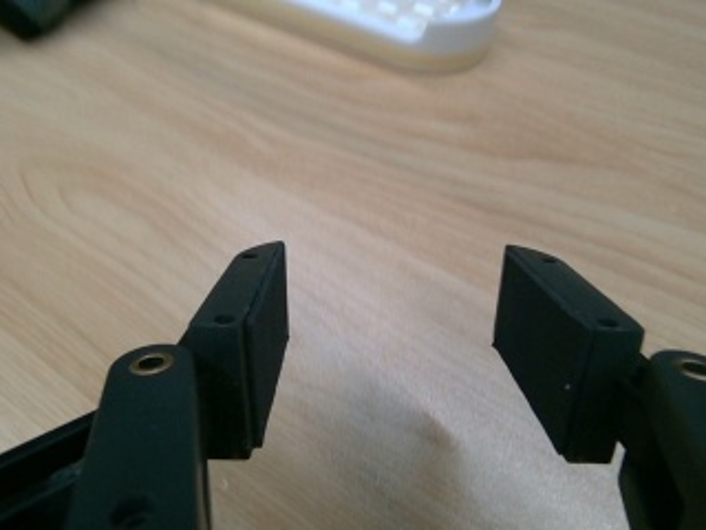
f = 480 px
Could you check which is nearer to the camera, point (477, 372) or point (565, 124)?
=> point (477, 372)
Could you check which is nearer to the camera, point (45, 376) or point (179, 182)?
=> point (45, 376)
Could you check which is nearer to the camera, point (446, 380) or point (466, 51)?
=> point (446, 380)
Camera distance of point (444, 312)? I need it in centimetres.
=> 14.7 cm
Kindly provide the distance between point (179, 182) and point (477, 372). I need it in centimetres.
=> 12.2 cm
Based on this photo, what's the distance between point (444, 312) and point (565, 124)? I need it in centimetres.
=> 11.4 cm
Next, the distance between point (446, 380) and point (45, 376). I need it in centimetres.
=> 11.1 cm
